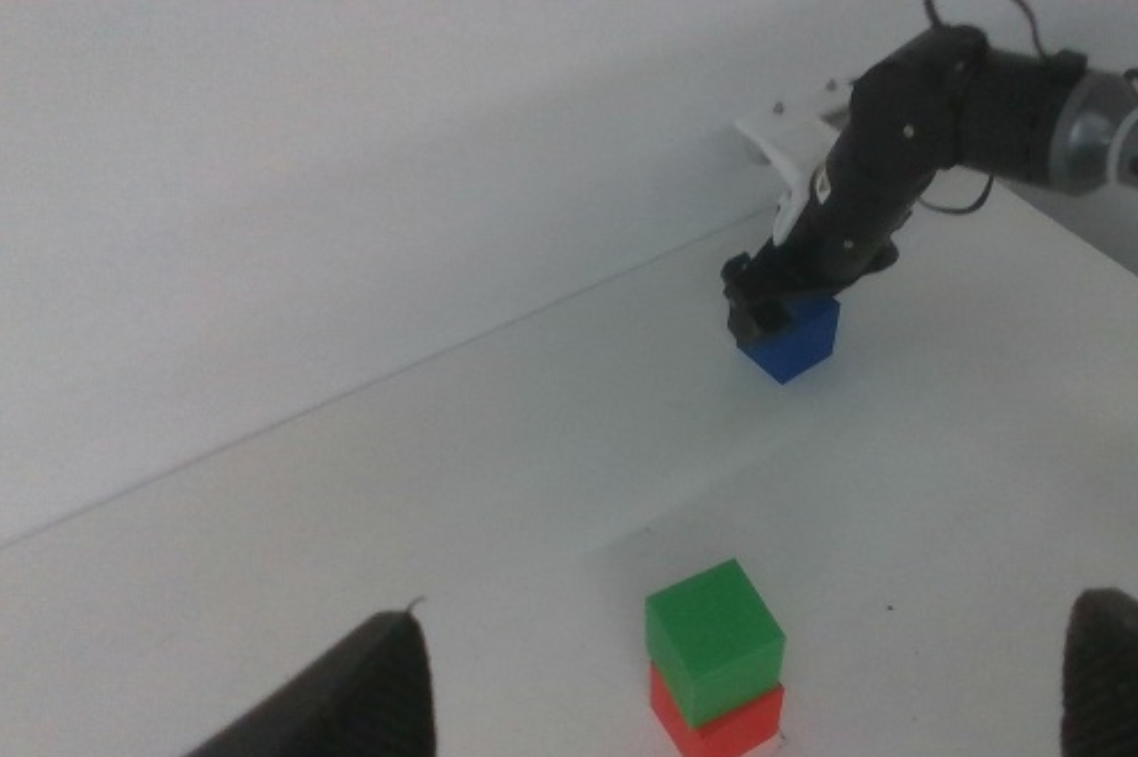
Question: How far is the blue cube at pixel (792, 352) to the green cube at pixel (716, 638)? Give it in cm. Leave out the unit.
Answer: 28.7

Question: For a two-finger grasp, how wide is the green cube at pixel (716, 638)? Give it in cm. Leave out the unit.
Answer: 6.2

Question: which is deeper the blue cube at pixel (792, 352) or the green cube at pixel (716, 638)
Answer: blue cube

